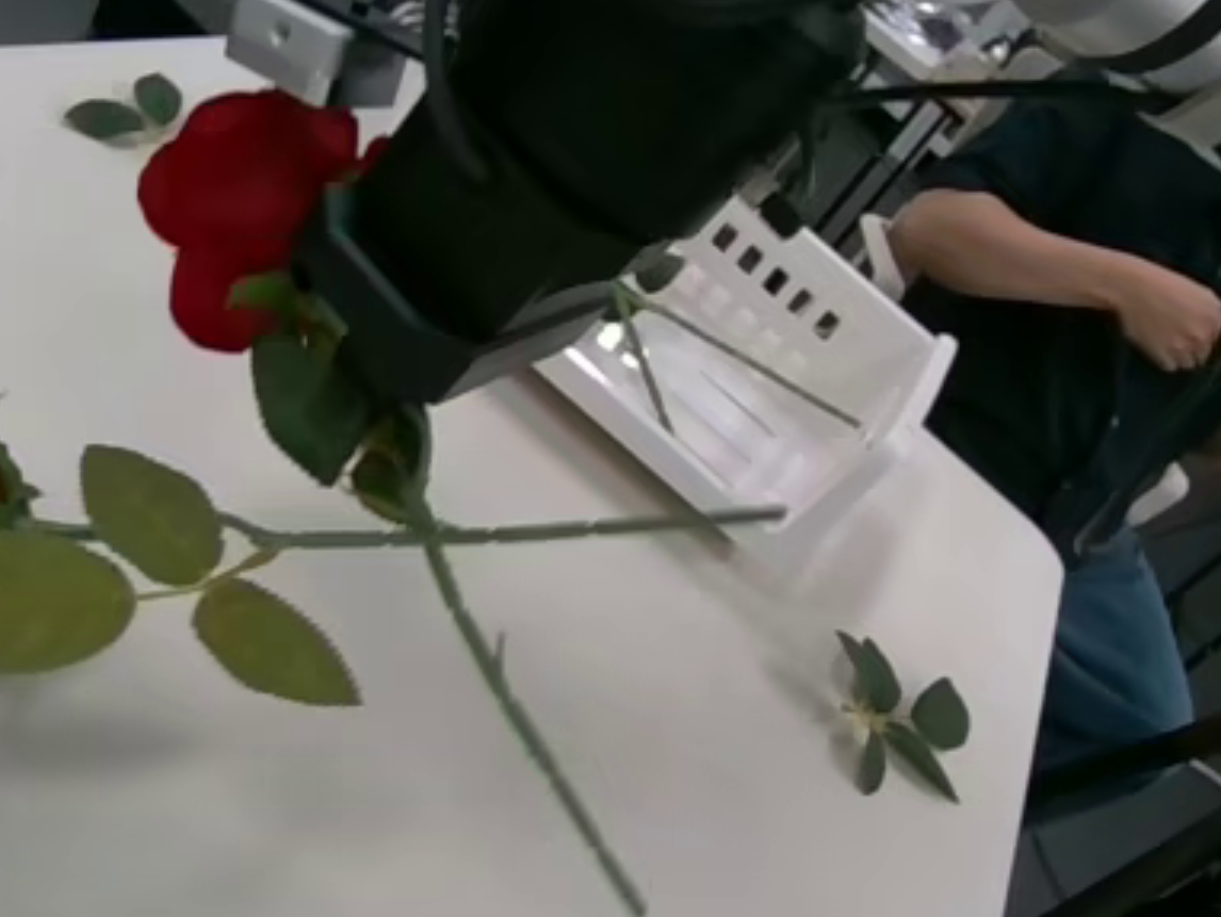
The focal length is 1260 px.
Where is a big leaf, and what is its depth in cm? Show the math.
Position in the image: (164, 522)
Edge pixels: (80, 457), (215, 564)
Apparent span = sqrt((215 - 80)^2 + (564 - 457)^2) = 172 px
True span ≈ 5.7 cm
Depth = focal length * true span / apparent span = 1260 * 5.7 / 172 = 41.8 cm
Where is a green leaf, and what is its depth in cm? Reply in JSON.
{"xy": [20, 599], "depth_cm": 38.5}
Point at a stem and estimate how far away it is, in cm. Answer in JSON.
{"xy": [605, 854], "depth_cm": 53.2}
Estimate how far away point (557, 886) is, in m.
0.506
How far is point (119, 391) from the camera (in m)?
0.557
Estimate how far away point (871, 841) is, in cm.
64.6
